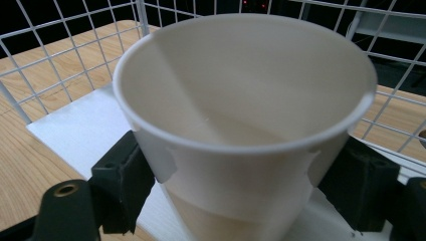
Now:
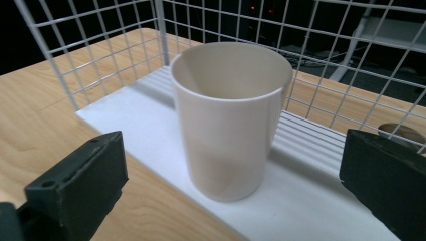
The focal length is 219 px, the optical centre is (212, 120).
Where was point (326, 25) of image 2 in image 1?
[320, 19]
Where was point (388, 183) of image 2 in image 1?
on the gripper
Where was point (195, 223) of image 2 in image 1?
out of view
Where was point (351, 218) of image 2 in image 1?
out of view
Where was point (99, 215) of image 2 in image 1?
on the gripper
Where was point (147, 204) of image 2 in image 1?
out of view
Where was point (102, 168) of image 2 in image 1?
on the gripper
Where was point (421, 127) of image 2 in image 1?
out of view
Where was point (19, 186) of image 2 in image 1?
out of view
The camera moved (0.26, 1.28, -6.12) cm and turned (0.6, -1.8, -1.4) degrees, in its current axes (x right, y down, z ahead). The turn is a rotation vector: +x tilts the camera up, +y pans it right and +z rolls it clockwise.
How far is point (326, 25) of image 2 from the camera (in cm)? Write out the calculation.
Same point in image 1: (320, 19)
Lens distortion: small
Without the rotation = (320, 19) rotated by (-0.6, 1.8, 1.4) degrees = (331, 23)
Parallax in x = 331 − 326 = 5 px, too small to triangulate
Estimated depth ≈ 174.7 cm
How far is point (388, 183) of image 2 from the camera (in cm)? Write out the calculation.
Same point in image 1: it moves with the camera, so can't triangulate
Estimated depth ≈ 6.7 cm
